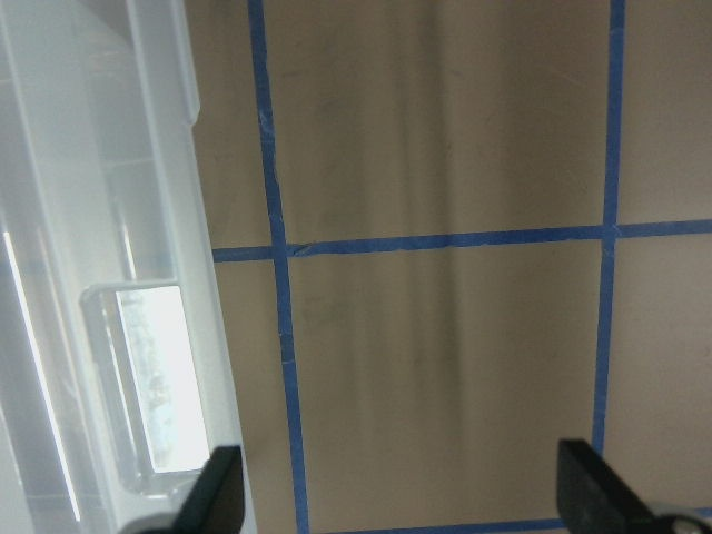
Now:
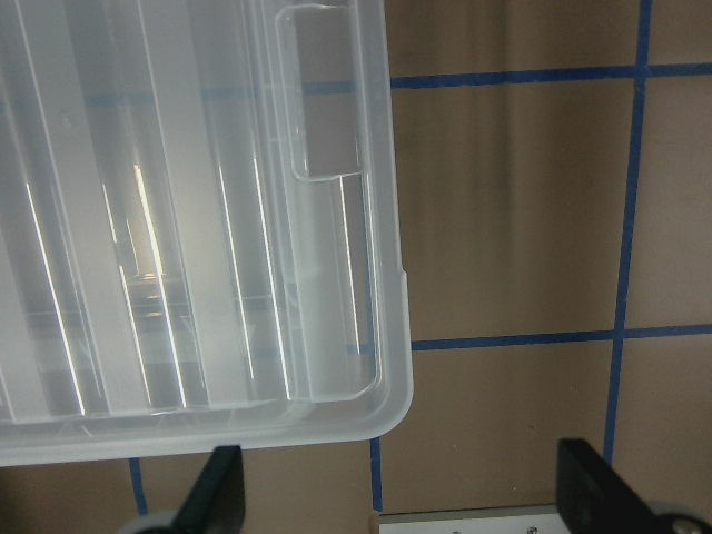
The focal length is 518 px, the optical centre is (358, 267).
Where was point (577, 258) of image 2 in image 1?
[542, 438]
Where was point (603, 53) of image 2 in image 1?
[564, 213]
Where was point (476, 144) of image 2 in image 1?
[417, 313]
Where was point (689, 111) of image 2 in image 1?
[668, 275]
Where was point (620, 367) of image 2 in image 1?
out of view
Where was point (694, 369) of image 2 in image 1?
out of view
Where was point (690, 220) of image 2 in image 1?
[673, 395]
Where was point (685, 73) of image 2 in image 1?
[662, 234]
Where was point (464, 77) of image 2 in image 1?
[400, 240]
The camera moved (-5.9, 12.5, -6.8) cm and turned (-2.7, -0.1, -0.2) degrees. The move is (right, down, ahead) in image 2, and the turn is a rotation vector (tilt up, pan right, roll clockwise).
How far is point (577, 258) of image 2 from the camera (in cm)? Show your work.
In image 1: (542, 438)
Lens distortion: small
Without the rotation = (542, 438) rotated by (2.7, 0.1, 0.2) degrees = (540, 412)
Disparity in y = 412 - 258 = 154 px
Pixels from centre = 412 - 267 = 145 px
Depth = (focal length * move down - pixels from centre * move ahead) / disparity = (518 * 12.5 - 145 * (-6.8)) / 154 = (6475 - (-986)) / 154 = 7461 / 154 = 48.4 cm
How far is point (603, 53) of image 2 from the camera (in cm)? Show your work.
In image 1: (564, 213)
Lens distortion: small
Without the rotation = (564, 213) rotated by (2.7, 0.1, 0.2) degrees = (567, 189)
Disparity in y = 189 - 53 = 136 px
Pixels from centre = 189 - 267 = -78 px
Depth = (focal length * move down - pixels from centre * move ahead) / disparity = (518 * 12.5 - (-78) * (-6.8)) / 136 = (6475 - 530.4) / 136 = 5944.6 / 136 = 43.7 cm
